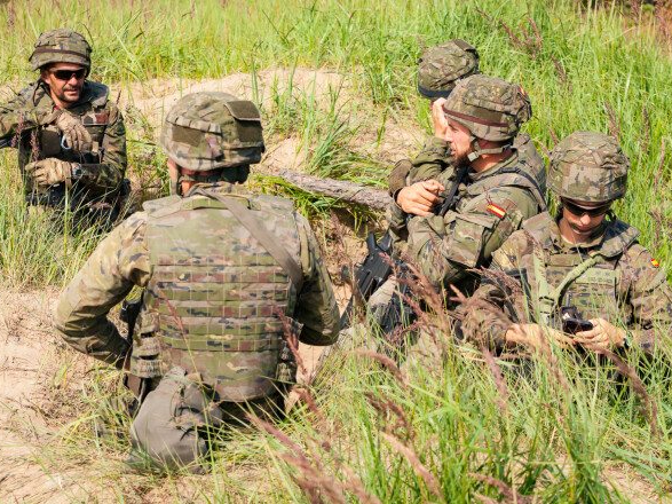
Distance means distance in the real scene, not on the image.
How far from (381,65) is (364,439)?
173 inches

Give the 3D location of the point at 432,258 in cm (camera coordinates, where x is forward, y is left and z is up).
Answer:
(351, -45, -3)

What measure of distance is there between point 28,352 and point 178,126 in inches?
66.7

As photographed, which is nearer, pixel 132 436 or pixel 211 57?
pixel 132 436

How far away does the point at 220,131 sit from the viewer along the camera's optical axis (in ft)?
9.26

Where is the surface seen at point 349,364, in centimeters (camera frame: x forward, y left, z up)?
(308, -6, -47)

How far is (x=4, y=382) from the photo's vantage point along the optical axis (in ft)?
11.6

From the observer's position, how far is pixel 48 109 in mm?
5215

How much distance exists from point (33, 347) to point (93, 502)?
1523mm

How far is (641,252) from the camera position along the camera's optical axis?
9.97 feet

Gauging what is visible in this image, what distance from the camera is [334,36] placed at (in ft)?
20.7

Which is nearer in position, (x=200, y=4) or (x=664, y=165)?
(x=664, y=165)

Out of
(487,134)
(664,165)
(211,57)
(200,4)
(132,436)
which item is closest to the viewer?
(132,436)

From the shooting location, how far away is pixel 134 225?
274 cm

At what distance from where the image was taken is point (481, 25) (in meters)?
6.00

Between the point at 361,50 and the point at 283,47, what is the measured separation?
702 millimetres

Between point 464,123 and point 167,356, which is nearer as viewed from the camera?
point 167,356

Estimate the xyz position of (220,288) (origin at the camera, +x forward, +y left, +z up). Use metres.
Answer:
(2.74, 0.43, -0.13)

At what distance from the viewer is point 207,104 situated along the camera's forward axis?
2.87 meters

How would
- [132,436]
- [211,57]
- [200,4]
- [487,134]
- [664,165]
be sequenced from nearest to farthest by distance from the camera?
[132,436] < [487,134] < [664,165] < [211,57] < [200,4]

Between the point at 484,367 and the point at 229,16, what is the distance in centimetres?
543

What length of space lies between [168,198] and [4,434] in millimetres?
1283

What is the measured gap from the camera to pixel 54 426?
3.36 metres
